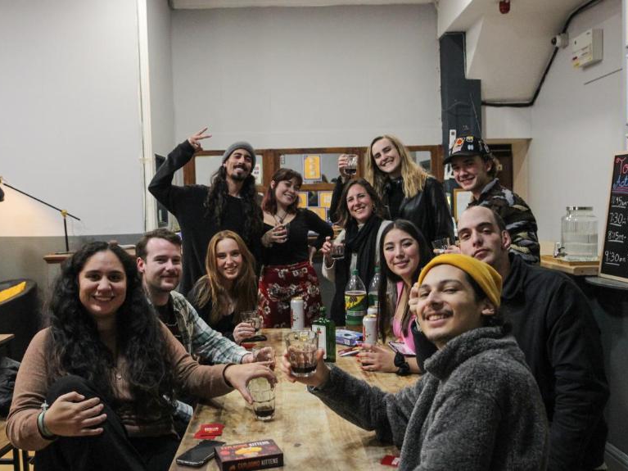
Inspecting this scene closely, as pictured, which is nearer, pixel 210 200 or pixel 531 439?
pixel 531 439

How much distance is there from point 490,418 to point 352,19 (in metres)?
6.79

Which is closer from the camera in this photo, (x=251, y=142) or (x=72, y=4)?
(x=72, y=4)

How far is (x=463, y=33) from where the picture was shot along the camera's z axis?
7.06 m

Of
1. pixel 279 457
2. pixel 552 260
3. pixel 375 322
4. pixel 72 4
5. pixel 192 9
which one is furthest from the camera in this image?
pixel 192 9

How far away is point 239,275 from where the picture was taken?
9.67ft

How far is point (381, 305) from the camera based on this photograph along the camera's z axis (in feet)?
8.66

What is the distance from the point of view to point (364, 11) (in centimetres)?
724

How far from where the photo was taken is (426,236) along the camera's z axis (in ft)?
11.5

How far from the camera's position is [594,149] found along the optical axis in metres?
6.19

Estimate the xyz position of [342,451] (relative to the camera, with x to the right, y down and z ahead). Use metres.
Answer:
(0.07, 0.55, 1.50)

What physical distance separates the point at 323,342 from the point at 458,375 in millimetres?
1106

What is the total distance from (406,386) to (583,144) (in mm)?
5416

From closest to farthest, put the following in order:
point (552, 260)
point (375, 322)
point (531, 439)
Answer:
point (531, 439) → point (375, 322) → point (552, 260)

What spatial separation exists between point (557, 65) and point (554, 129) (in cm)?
71

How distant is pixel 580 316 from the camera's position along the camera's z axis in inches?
72.6

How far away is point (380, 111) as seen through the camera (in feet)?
24.0

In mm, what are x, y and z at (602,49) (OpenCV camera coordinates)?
(2830, -1828, 5892)

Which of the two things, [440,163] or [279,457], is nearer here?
[279,457]

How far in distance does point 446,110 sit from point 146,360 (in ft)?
19.5

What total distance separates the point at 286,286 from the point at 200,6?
4.86 m

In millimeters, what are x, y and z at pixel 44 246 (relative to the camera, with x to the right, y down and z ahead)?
(-2704, 115, 5787)

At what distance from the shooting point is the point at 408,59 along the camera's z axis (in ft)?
23.9
